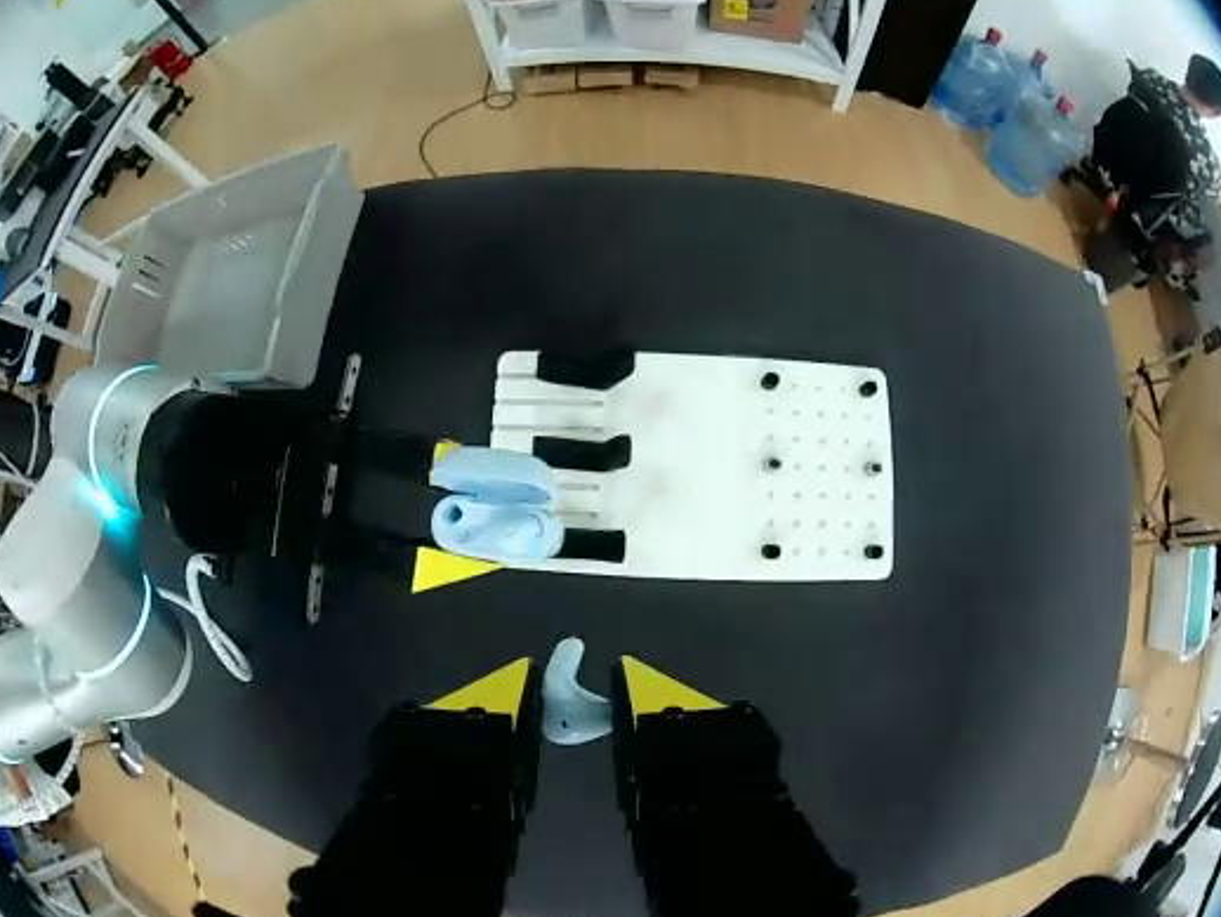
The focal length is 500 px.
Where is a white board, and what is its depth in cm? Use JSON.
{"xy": [741, 470], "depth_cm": 33.5}
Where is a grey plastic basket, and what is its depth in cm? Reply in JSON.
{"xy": [222, 298], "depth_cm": 42.2}
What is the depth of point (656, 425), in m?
0.345
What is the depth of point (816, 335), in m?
0.349
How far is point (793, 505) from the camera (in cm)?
32.9
